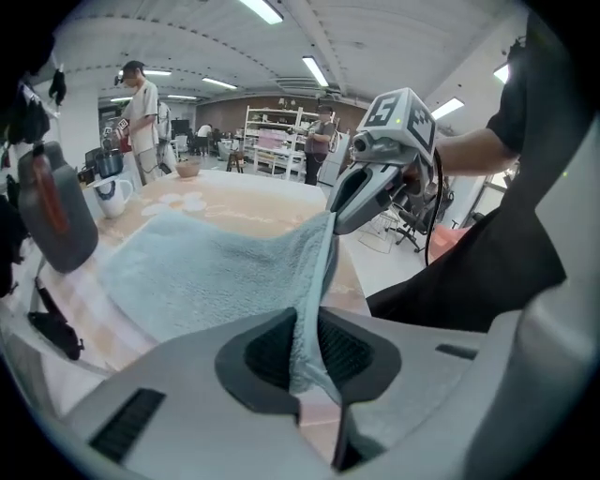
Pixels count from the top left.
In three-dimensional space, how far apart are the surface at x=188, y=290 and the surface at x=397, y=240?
The distance is about 2.615 m.
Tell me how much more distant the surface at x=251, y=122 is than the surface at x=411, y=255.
Just about 2.011 m.
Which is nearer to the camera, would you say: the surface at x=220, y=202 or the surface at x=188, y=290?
The surface at x=188, y=290, it seems.
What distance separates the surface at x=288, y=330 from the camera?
Looks like 0.086 m.
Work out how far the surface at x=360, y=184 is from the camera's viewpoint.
The camera is 0.183 m from the surface at x=360, y=184.
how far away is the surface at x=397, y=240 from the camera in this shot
Its depth is about 2.104 m.
